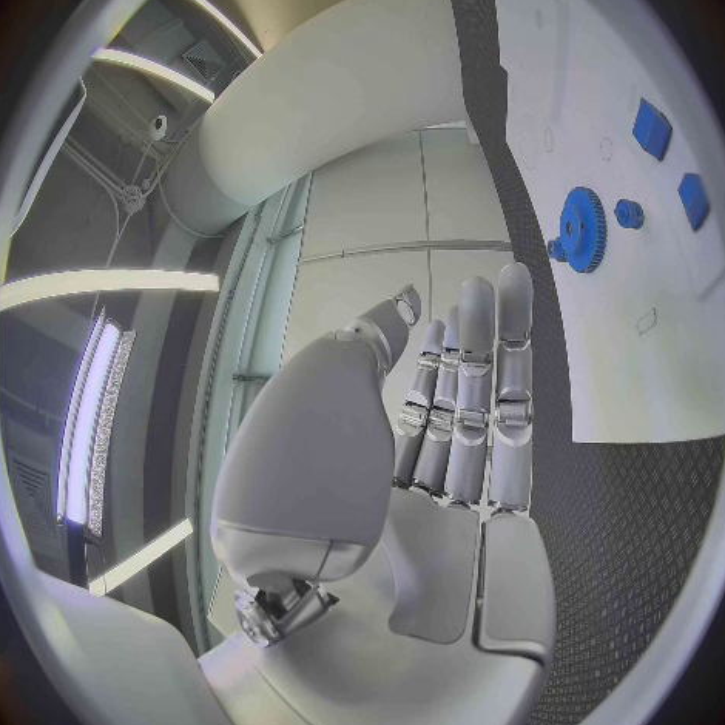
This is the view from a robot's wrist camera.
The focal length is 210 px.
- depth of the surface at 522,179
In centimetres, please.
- About 21.0 centimetres from the camera.
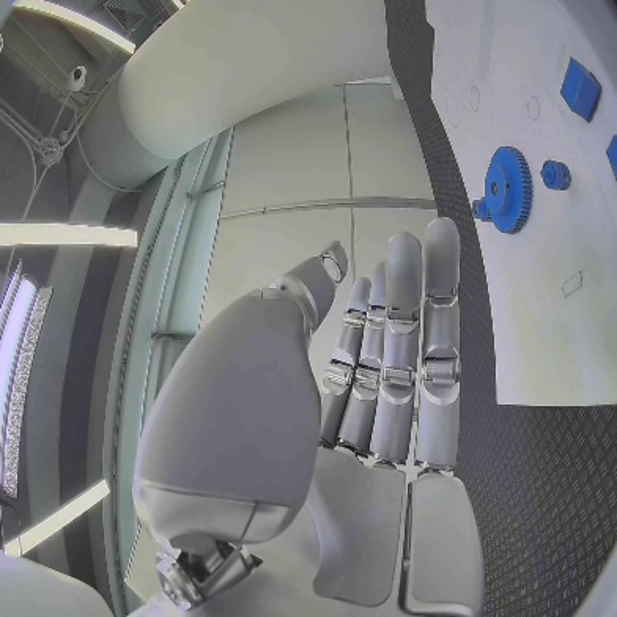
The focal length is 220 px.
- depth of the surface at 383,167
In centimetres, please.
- About 119.6 centimetres from the camera.
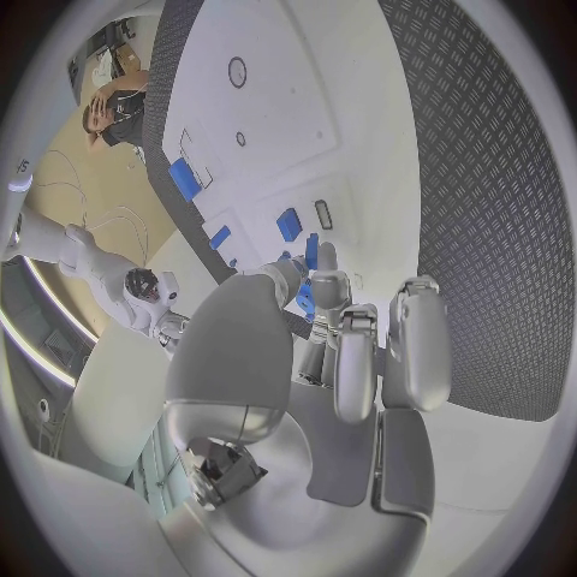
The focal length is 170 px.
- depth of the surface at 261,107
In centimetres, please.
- About 9.8 centimetres from the camera.
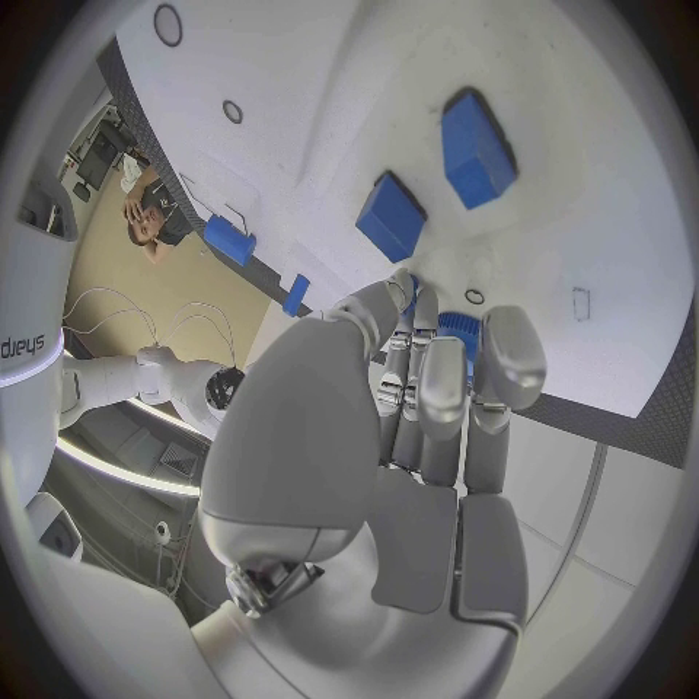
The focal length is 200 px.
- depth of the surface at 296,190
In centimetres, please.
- About 9.9 centimetres from the camera.
